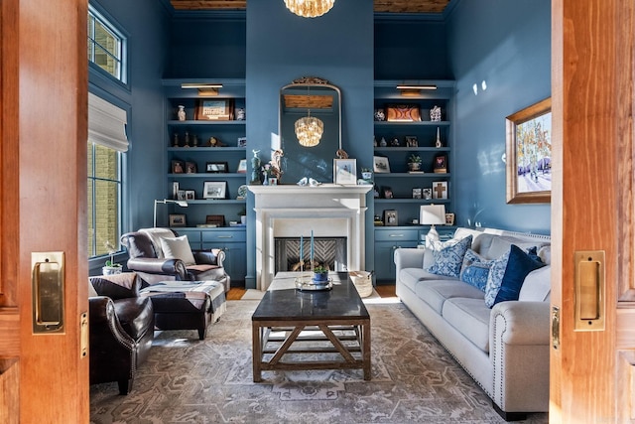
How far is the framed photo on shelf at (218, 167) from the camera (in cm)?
585.5
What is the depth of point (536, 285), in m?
2.174
